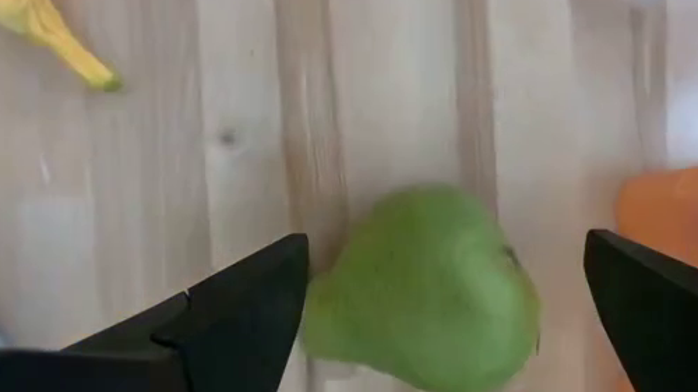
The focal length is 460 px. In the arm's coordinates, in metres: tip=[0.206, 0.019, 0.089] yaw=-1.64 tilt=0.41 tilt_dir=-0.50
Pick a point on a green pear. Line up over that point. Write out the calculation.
Green pear: at (422, 313)
Going straight down, the gripper lands at: (421, 236)
Gap right in the picture ≈ -0.001 m
Gap up in the picture ≈ -0.024 m
Picture right, in the arm's axes = (cos(yaw), sin(yaw)) = (cos(-1.64), sin(-1.64)) = (-0.069, -0.998)
Picture up, in the arm's axes = (-sin(yaw), cos(yaw)) = (0.998, -0.069)
Move = gap right × picture right + gap up × picture up = -0.001 × (-0.069, -0.998) + (-0.024) × (0.998, -0.069) = (-0.024, 0.003) m
Goal = tip + move = (0.206, 0.019) + (-0.024, 0.003) = (0.182, 0.022) m
Distance to move = √((-0.024)² + 0.003²) = 0.024 m
Lined up already (within 0.02 m)? 0.024 ≥ 0.02, so no
